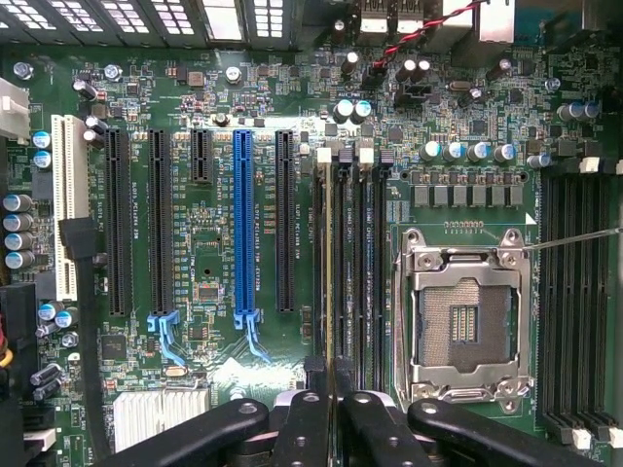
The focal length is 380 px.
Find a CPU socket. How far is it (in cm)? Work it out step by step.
Pixel: (461, 297)
Endpoints: (394, 321), (529, 321)
Apparent size = 529 - 394 = 135 px
Real size ~ 7.6 cm
Distance = focal length * real size / apparent size = 380 * 7.6 / 135 = 21.4 cm
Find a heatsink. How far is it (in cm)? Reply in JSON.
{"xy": [143, 413], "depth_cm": 18.7}
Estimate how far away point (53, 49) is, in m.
0.19
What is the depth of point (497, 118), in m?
0.21
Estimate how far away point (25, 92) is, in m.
0.18
